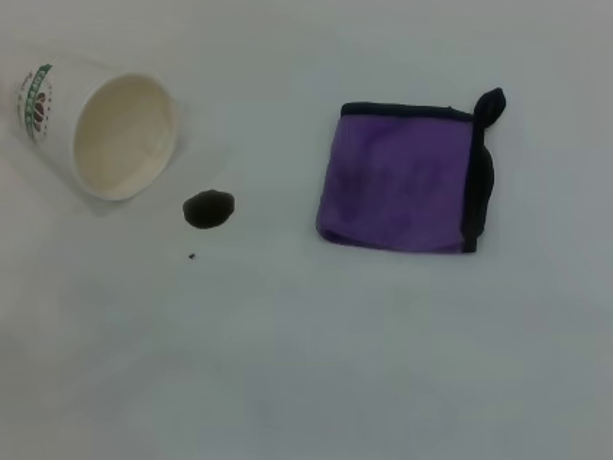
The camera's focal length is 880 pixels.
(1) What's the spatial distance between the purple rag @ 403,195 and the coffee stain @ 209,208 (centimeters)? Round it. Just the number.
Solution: 13
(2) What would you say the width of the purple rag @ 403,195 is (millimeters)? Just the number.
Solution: 113
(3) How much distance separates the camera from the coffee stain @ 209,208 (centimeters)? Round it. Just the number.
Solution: 61
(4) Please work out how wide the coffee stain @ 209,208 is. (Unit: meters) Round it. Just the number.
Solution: 0.04
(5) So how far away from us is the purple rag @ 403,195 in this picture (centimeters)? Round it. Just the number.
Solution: 59
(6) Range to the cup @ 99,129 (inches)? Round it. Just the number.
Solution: 24
